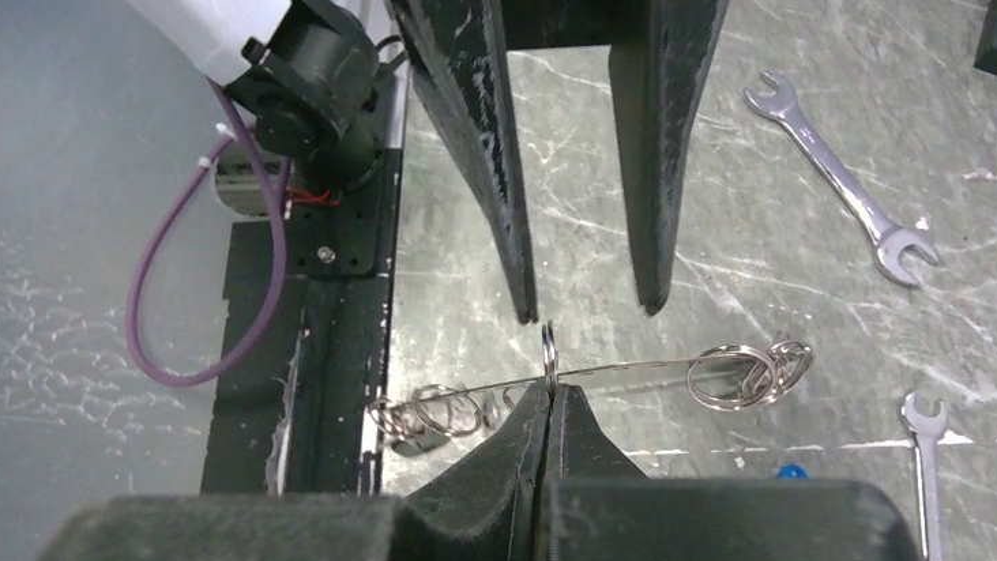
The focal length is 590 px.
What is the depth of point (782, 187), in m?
0.498
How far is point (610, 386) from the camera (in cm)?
43.9
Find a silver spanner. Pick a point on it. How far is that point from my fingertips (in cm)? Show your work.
Where the fingertips would meet: pixel (557, 398), depth ~ 14.9 cm
Silver spanner: pixel (892, 237), depth ~ 47.6 cm
Forward = object depth - fingertip depth = 47.6 - 14.9 = 32.7 cm
Right of the fingertips ~ 25.9 cm
Down from the fingertips ~ -8.9 cm
Total distance = sqrt(forward**2 + right**2 + down**2) = sqrt(32.7**2 + 25.9**2 + (-8.9)**2) = 42.7 cm
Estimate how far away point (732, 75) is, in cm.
53.3
